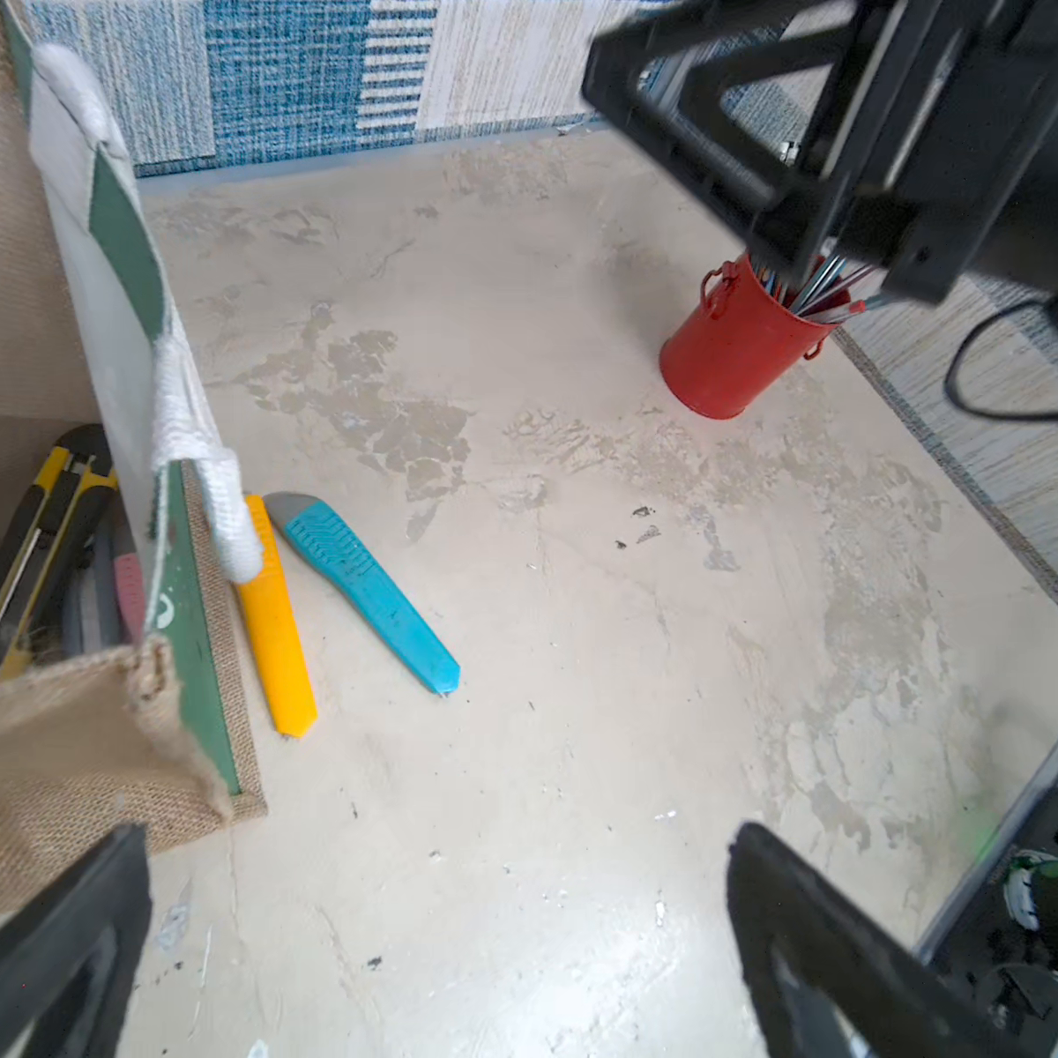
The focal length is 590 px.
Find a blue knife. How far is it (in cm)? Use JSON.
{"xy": [325, 541], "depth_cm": 37.3}
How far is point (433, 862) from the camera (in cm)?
32.6
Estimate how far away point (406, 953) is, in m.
0.305
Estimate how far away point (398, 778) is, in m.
0.339
